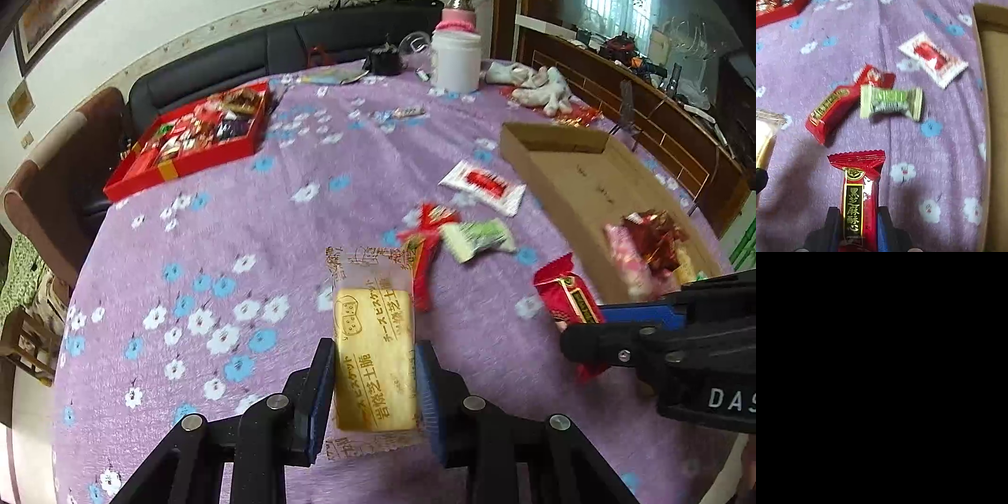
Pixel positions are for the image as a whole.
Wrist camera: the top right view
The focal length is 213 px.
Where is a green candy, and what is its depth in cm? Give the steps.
Position in the image: (891, 101)
Edge pixels: (860, 101), (923, 105)
Span in the image = sqrt((923 - 860)^2 + (105 - 101)^2) = 63 px
Actual span: about 5.7 cm
Depth = focal length * actual span / span in the image = 213 * 5.7 / 63 = 19.3 cm
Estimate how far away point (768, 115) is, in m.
0.165
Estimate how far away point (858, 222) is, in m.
0.112
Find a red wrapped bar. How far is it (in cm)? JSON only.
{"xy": [832, 108], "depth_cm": 19.6}
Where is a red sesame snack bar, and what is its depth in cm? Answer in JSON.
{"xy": [859, 197], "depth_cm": 11.6}
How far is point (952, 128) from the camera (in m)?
0.171
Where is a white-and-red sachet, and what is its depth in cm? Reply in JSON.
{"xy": [932, 62], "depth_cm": 19.0}
